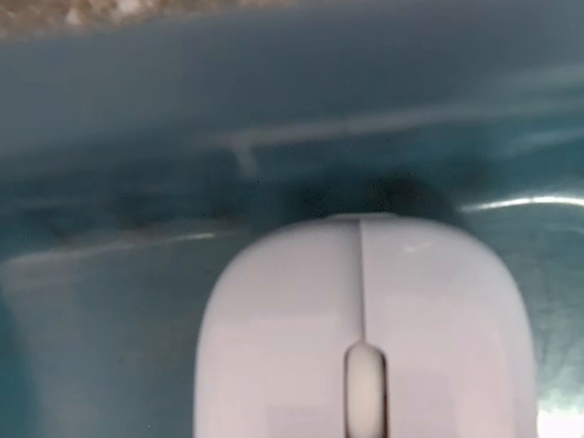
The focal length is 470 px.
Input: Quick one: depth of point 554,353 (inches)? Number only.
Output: 3.3
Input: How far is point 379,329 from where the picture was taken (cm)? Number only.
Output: 7.0
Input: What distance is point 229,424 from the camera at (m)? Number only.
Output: 0.074
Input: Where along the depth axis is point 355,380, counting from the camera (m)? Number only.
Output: 0.070
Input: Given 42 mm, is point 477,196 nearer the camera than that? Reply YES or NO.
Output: NO
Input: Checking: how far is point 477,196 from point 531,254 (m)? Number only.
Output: 0.015
